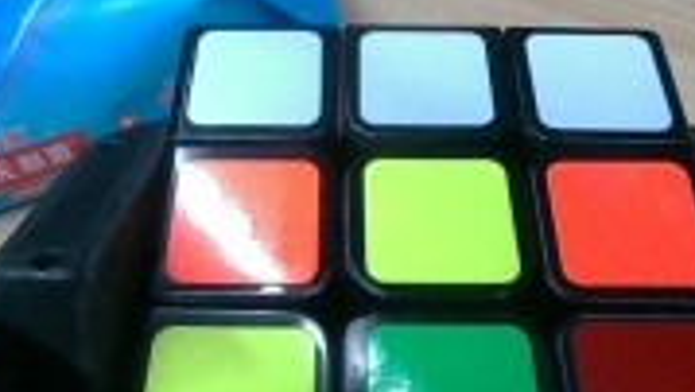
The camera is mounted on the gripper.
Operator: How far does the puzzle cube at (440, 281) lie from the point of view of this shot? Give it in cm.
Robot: 7.0
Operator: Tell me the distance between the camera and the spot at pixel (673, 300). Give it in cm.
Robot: 7.0
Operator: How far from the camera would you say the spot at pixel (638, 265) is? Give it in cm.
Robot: 7.2
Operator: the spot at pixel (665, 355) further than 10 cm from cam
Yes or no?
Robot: No.
